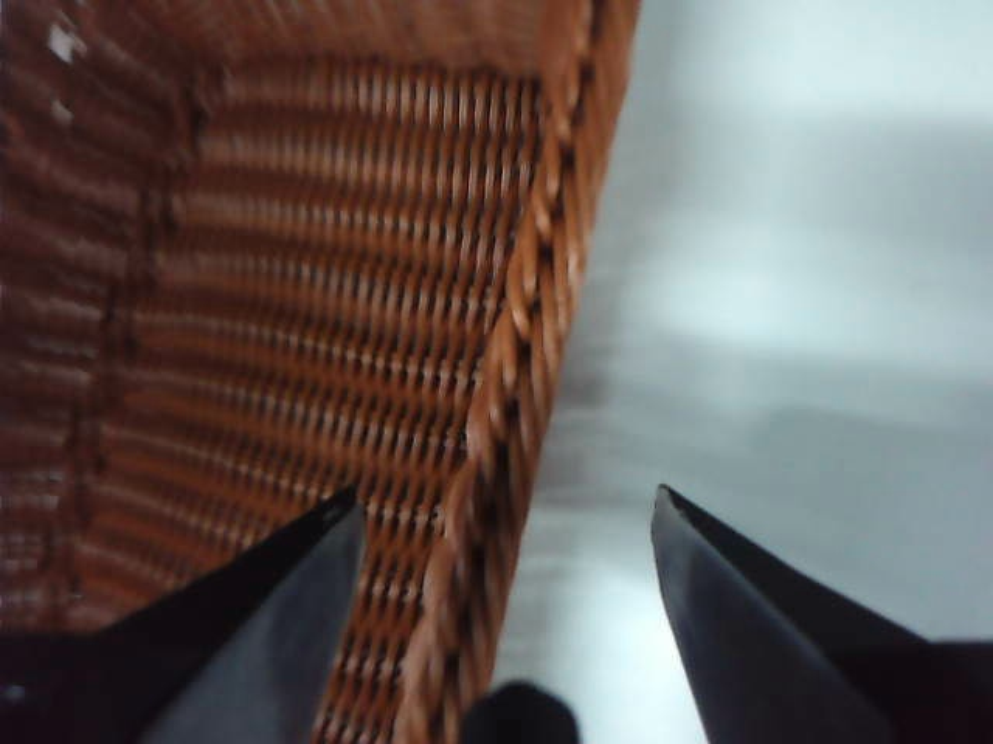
Question: Where's the basket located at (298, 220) relative to the claw, left or right?
Answer: Left.

Question: Does the TCP fall short of the basket after 3 in along its heading? Write 1 for yes and 0 for no.
Answer: 1

Question: Which vertical adjustment, up or down in the camera picture, aims the jaws straight at the basket?
Answer: Up.

